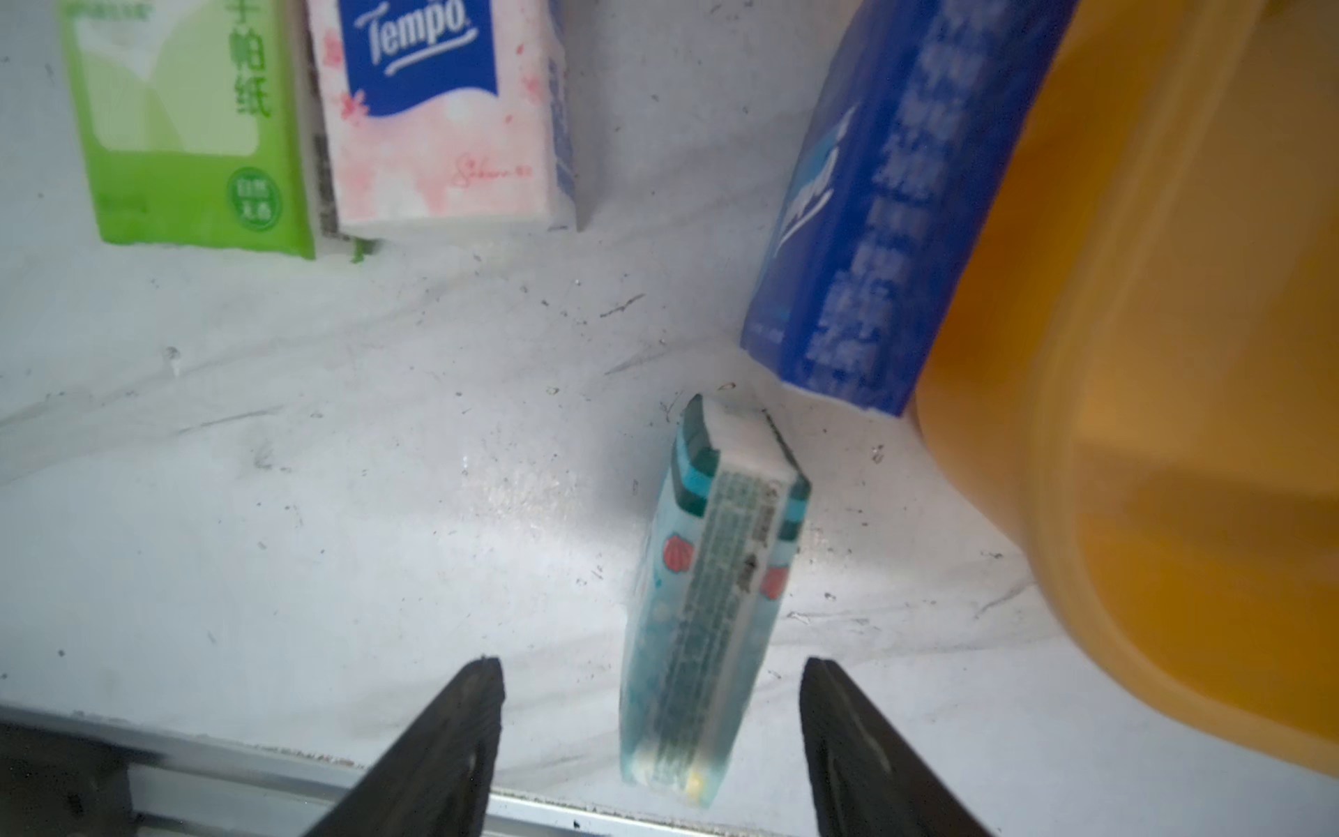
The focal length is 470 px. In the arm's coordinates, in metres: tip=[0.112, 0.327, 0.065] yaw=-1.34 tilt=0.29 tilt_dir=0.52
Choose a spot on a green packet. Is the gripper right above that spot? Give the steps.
Green packet: pixel (188, 109)
Where the gripper would land: (656, 678)
Error right in the image ≈ -0.108 m
Error up in the image ≈ 0.111 m
Image right, in the arm's axes = (cos(yaw), sin(yaw)) = (cos(-1.34), sin(-1.34)) = (0.229, -0.973)
Image up, in the arm's axes = (-sin(yaw), cos(yaw)) = (0.973, 0.229)
Move = error right × image right + error up × image up = -0.108 × (0.229, -0.973) + 0.111 × (0.973, 0.229) = (0.083, 0.131) m
Target = tip + move = (0.112, 0.327) + (0.083, 0.131) = (0.195, 0.458) m
Length of the move = √(0.083² + 0.131²) = 0.155 m
Lined up (within 0.02 m)? 0.155 ≥ 0.02, so no
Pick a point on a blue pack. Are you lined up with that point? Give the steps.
Blue pack: pixel (936, 71)
Where the gripper would land: (656, 678)
Error right in the image ≈ 0.043 m
Error up in the image ≈ 0.104 m
Image right, in the arm's axes = (cos(yaw), sin(yaw)) = (cos(-1.34), sin(-1.34)) = (0.229, -0.973)
Image up, in the arm's axes = (-sin(yaw), cos(yaw)) = (0.973, 0.229)
Move = error right × image right + error up × image up = 0.043 × (0.229, -0.973) + 0.104 × (0.973, 0.229) = (0.111, -0.018) m
Target = tip + move = (0.112, 0.327) + (0.111, -0.018) = (0.223, 0.309) m
Length of the move = √(0.111² + (-0.018)²) = 0.112 m
Lined up (within 0.02 m)? 0.112 ≥ 0.02, so no
